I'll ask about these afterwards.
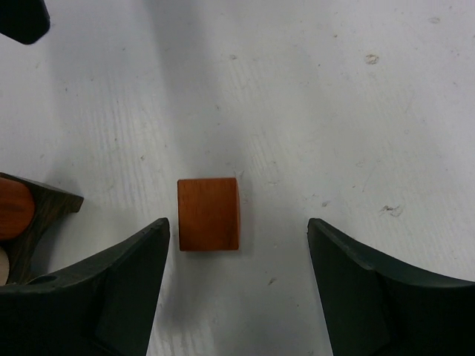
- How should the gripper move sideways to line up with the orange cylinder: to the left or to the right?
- left
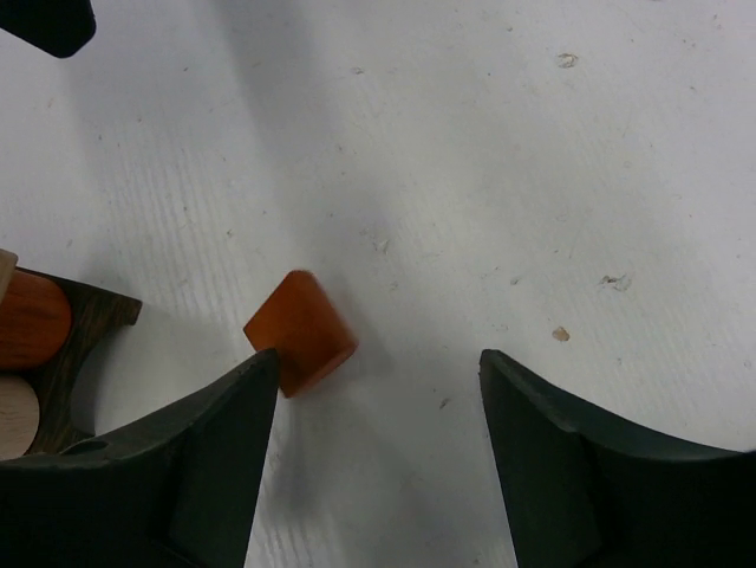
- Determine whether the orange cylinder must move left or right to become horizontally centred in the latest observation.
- right
